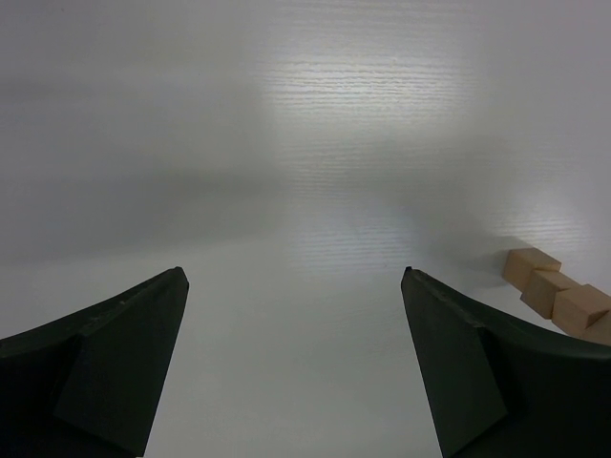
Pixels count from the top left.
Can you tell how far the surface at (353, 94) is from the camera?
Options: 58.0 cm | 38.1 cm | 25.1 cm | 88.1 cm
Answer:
25.1 cm
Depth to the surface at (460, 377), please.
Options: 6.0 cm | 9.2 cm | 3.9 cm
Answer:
9.2 cm
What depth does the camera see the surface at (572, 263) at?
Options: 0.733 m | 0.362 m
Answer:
0.362 m
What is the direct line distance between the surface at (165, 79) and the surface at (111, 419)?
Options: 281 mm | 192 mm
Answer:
192 mm
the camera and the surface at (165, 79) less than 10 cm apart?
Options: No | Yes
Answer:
No
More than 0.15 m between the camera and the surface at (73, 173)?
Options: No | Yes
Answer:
Yes
